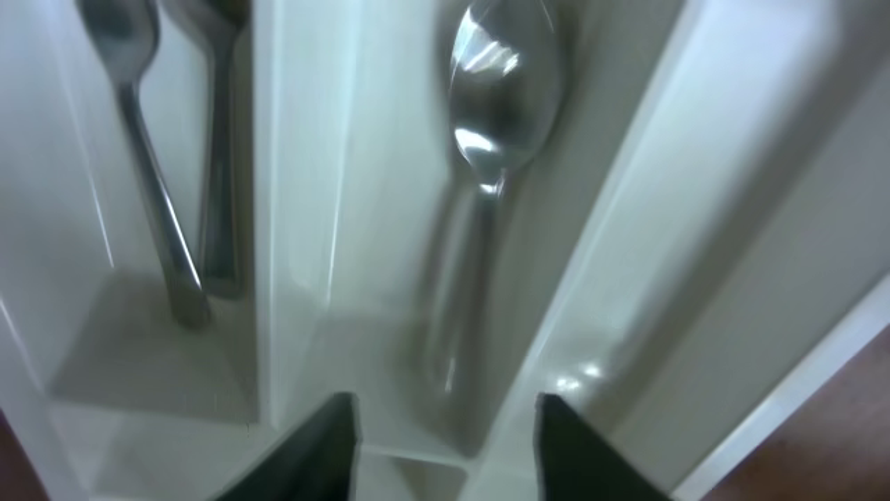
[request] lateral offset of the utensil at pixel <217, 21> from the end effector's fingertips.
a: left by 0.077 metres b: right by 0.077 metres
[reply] a
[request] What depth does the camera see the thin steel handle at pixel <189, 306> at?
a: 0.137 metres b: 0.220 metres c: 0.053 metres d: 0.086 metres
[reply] b
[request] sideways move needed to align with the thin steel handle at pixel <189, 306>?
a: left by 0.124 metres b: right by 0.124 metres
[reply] a
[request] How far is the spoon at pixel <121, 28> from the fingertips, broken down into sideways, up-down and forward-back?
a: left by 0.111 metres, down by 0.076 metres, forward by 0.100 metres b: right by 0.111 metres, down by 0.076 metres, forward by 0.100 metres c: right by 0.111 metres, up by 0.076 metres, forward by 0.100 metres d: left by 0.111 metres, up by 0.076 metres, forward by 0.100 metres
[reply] d
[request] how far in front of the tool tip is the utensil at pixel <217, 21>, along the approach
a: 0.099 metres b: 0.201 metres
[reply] a
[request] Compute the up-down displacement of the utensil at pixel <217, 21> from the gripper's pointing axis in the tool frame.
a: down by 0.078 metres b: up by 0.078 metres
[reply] b
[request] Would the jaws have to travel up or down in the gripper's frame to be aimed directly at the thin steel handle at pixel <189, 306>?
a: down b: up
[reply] a
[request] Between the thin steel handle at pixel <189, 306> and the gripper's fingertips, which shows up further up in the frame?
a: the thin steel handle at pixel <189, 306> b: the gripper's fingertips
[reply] a
